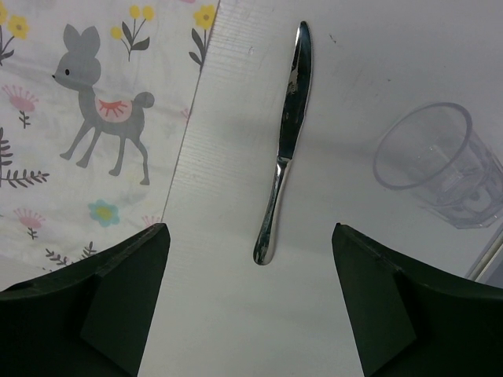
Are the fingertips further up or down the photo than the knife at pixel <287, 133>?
down
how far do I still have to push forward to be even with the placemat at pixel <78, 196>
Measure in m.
0.079 meters
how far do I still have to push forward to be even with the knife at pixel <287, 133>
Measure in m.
0.094 meters
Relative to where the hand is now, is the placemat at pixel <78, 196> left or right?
left
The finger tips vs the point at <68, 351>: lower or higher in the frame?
higher
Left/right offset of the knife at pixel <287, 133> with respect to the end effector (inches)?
right: 1.1 inches
